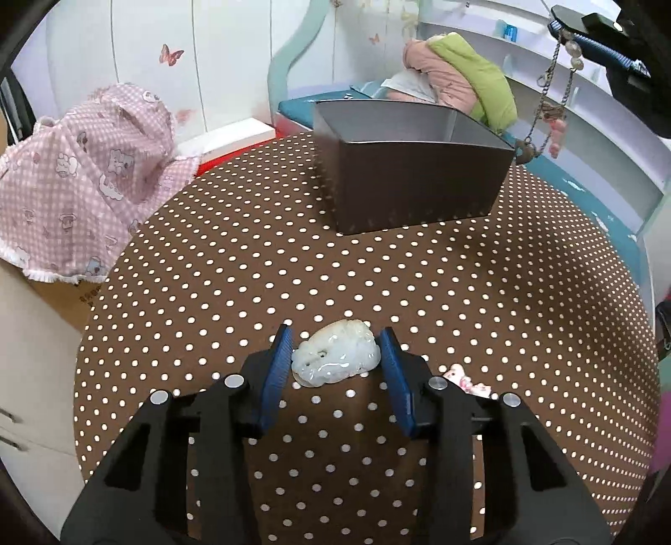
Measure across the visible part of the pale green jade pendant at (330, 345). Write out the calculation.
True size ≈ 2.7 cm
Opposite edges: (324, 326), (342, 380)
Apparent size = √((342 - 324)² + (380 - 326)²) = 57 px
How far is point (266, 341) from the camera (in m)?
0.127
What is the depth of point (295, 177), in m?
0.221
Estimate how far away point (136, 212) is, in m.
0.534
